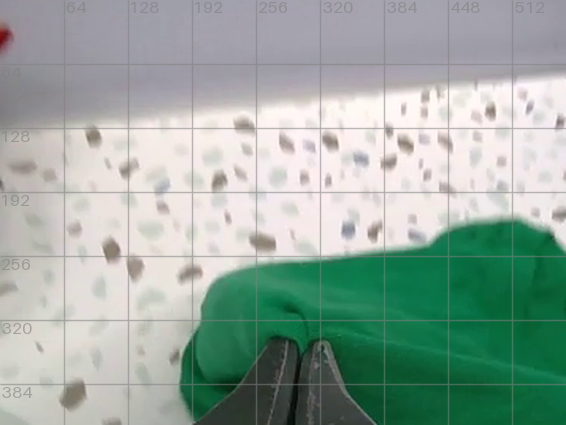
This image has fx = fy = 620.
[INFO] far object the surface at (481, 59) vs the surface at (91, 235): The surface at (481, 59).
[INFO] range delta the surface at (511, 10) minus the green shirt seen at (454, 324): 190 millimetres.
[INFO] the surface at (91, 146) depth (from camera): 527 millimetres.
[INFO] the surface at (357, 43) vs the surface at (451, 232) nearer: The surface at (451, 232).
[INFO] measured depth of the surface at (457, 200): 531 millimetres.
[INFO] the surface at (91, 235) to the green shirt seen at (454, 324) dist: 275 millimetres.
